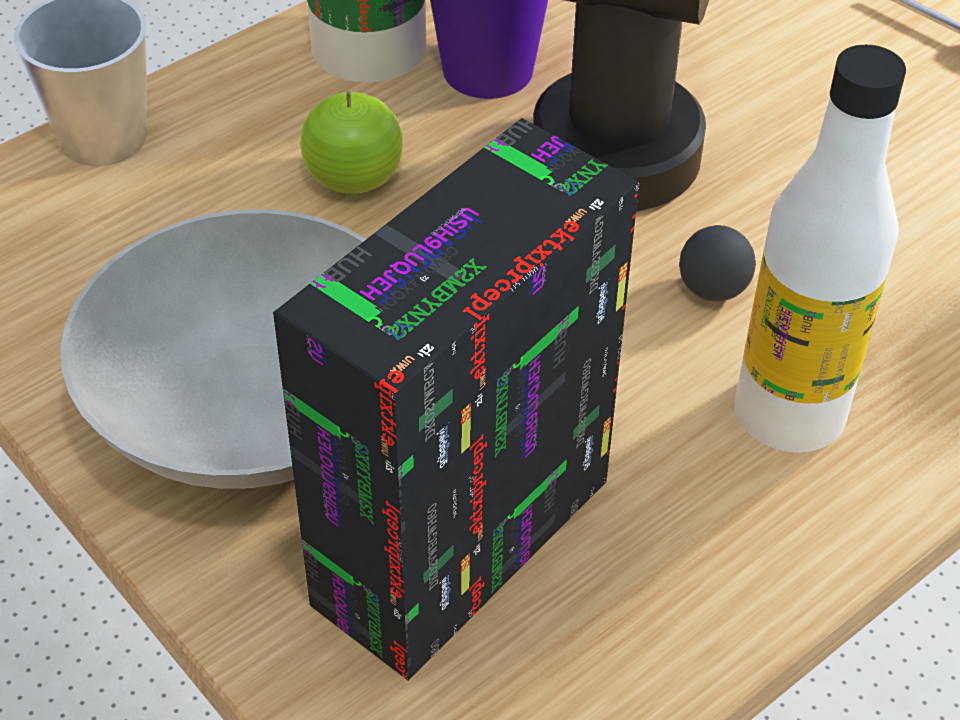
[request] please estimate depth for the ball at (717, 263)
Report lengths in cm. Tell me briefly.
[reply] It's about 90.2 cm away.
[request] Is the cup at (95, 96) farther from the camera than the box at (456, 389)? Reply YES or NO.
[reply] YES
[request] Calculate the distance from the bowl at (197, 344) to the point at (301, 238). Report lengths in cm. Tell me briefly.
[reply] ~8.1 cm
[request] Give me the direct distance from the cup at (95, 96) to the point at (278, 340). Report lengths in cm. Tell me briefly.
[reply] I get 36.6 cm.
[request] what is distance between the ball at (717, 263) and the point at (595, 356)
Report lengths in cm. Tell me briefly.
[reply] Somewhere around 17.9 cm.
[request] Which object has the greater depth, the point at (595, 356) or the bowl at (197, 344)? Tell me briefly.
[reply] I think the bowl at (197, 344).
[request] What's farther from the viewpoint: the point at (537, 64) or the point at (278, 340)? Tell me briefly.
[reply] It's the point at (537, 64).
